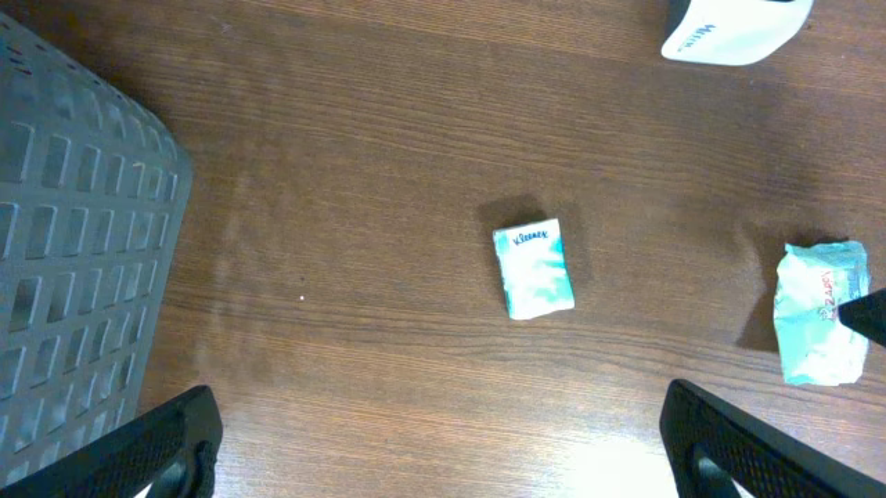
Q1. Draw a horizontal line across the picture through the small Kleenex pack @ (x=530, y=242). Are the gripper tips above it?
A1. No.

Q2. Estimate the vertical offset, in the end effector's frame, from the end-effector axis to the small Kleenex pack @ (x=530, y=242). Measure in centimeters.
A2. You'd move 8.1 centimeters down.

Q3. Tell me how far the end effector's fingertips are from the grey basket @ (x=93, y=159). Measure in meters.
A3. Distance is 0.258 meters.

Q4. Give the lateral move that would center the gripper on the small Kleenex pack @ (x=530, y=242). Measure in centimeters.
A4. 6.9 centimeters right, approximately.

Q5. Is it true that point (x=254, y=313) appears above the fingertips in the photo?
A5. Yes.

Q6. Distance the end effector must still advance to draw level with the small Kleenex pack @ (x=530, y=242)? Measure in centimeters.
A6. Still 25.6 centimeters.

